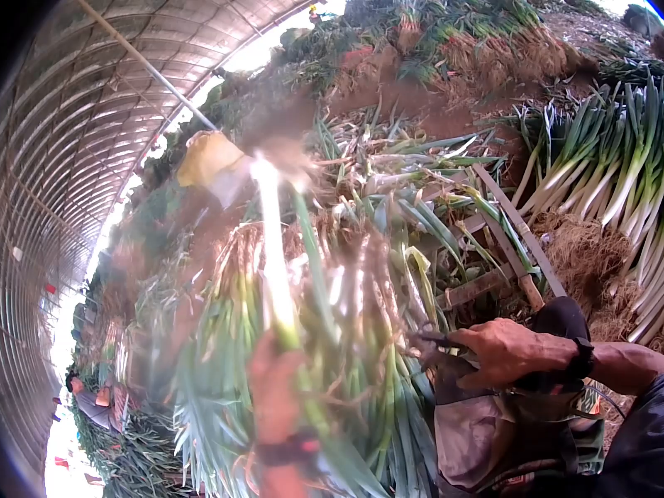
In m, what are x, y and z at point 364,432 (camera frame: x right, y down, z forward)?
(0.058, 0.363, 0.410)

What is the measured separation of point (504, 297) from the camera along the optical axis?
26.58 inches

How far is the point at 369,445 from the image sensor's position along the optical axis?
1.279 feet

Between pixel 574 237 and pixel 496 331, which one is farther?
pixel 574 237

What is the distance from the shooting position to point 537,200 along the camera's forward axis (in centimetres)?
66.7

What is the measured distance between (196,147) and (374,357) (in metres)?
1.794

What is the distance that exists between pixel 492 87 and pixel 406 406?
1.578m

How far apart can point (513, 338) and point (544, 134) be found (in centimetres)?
103.9

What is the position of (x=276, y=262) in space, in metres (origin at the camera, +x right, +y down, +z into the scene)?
(-0.083, 0.019, 0.375)

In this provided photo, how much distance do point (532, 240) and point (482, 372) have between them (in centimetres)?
41.7

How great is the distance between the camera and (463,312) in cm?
73.0

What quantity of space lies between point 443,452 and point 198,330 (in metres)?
0.668

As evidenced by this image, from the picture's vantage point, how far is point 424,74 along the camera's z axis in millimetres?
1319

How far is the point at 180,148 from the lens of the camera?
18.448 ft

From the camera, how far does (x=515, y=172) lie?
821 millimetres

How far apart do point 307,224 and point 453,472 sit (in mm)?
633

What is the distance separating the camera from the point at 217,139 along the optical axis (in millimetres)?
1669

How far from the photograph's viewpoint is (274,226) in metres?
0.391

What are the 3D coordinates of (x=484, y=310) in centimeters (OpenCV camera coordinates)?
(49.1, 19.7, 70.7)
